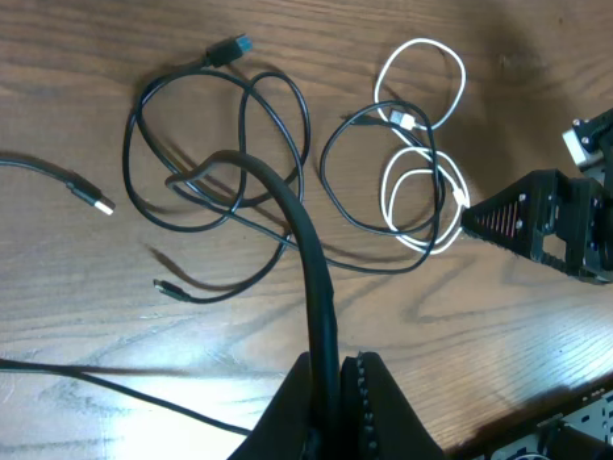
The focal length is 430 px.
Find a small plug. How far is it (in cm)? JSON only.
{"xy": [226, 51], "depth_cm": 35.9}
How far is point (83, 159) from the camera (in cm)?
31.4
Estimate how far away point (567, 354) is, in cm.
54.6
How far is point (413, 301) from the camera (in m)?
0.44
